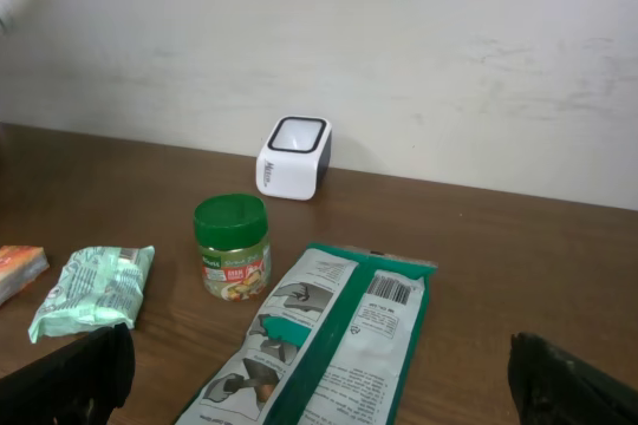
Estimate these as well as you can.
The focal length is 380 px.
When the jar @ column 229, row 216 is moved to the green package @ column 93, row 300, does it go right or left in the photo?
Answer:
left
The green package @ column 93, row 300 remains still. In the picture, must the jar @ column 229, row 216 travel down or up to get to it?
Answer:
down
From this view, does the jar @ column 229, row 216 appear narrower than 0.04 m?
Answer:
no
